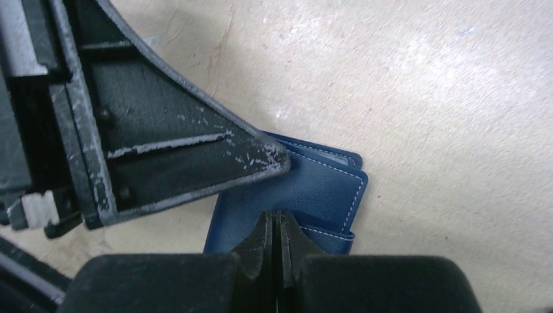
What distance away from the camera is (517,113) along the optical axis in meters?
0.139

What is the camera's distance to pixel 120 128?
0.106 meters

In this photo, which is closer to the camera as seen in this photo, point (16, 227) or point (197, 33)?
point (16, 227)

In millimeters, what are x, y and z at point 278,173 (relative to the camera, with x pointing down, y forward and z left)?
(7, 138, 1)

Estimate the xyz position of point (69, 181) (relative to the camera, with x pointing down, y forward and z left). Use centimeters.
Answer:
(0.7, 9.1, 6.9)

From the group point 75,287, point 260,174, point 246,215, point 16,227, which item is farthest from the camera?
point 246,215

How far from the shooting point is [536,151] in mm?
137

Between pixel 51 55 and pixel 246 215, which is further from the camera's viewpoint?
pixel 246 215

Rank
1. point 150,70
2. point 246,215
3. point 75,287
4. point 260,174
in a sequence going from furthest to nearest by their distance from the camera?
point 246,215, point 260,174, point 150,70, point 75,287

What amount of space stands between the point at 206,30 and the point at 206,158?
10.1cm

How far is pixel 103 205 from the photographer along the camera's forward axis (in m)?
0.092

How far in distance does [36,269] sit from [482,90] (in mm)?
328

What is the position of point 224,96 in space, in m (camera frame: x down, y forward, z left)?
(-0.040, 0.177, 0.035)

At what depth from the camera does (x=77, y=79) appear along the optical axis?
90mm

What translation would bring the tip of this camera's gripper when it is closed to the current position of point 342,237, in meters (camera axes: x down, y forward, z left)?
(0.005, 0.003, -0.035)

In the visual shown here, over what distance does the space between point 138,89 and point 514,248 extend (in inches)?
7.47

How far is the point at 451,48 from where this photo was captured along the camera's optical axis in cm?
14.6

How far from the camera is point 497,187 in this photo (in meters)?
0.142

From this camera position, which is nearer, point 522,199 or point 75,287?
point 75,287

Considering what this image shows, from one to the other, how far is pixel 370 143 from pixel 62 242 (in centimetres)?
23.4

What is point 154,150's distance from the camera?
10.8 centimetres

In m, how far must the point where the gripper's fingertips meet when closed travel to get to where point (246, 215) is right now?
0.026

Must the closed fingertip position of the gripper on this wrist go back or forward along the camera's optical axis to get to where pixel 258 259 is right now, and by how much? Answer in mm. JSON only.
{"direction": "back", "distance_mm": 61}

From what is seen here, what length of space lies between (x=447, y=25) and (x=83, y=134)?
0.563 ft

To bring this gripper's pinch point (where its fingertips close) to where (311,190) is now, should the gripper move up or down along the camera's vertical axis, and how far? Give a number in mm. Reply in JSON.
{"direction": "up", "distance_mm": 19}

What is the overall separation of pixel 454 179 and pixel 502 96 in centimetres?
4.7

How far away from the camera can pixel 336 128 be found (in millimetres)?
161
